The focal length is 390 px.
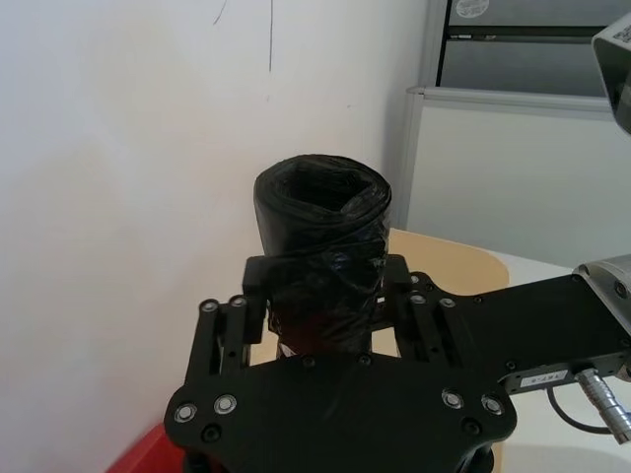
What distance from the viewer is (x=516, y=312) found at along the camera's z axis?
16.9 cm

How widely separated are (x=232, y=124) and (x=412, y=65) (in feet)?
2.25

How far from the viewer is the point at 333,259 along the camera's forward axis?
144 mm

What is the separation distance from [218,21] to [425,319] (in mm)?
262

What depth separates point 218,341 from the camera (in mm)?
155

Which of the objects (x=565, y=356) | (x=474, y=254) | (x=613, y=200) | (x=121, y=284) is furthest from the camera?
(x=613, y=200)

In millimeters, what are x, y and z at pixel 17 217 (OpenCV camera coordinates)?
(-151, -10, 195)

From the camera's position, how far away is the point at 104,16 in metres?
0.21

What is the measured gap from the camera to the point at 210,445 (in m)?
0.11

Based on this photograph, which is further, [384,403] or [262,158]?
[262,158]

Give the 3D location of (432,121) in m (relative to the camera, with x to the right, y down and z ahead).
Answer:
(0.247, -0.240, 0.811)

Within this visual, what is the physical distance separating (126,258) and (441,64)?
1.03 meters

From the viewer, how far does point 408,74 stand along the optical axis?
2.816ft

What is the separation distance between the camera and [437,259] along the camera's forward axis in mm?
549

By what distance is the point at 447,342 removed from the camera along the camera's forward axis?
15.3 centimetres

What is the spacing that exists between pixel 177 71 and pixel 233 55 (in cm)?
6.4

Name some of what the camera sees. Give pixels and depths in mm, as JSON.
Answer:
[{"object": "roll", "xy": [323, 267], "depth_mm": 145}]

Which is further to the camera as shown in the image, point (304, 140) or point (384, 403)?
point (304, 140)
